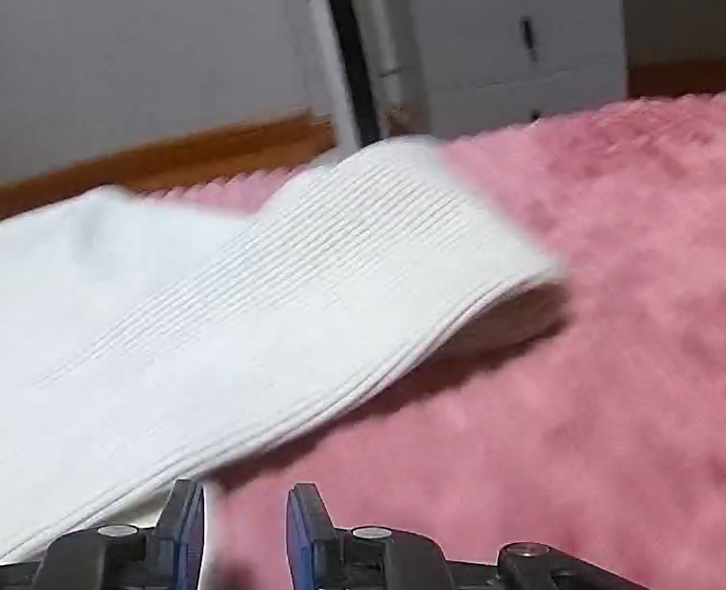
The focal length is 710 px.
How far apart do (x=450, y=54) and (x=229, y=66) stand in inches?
25.94

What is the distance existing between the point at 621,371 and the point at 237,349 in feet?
0.433

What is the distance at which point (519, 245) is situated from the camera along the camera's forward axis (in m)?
0.245

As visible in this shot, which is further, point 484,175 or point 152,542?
point 484,175

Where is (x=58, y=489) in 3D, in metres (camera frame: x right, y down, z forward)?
(-0.095, 0.062, 0.205)

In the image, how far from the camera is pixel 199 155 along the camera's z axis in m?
1.772

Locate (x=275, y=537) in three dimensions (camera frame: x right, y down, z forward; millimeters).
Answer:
(-23, 67, 188)

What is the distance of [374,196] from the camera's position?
28.4cm

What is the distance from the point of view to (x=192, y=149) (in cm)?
176.4

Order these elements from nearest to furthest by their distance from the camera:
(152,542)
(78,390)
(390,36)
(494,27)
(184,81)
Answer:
(152,542), (78,390), (494,27), (390,36), (184,81)

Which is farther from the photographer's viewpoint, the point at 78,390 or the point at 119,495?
the point at 78,390

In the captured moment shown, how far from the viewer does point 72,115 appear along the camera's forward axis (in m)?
1.680

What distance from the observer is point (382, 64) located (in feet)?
4.951

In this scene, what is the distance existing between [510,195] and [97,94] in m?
1.581

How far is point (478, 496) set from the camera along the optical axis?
0.190 meters

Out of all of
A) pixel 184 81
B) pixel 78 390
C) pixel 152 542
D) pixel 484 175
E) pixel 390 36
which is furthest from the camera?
pixel 184 81

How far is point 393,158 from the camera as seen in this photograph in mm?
298

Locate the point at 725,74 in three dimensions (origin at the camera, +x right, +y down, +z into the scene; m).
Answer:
(1.028, -0.609, 1.742)

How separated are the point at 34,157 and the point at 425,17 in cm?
111.4

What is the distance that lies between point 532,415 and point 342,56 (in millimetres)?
1303

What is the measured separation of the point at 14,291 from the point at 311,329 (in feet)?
0.524

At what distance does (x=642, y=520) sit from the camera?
17.5cm

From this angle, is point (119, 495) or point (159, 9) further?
point (159, 9)
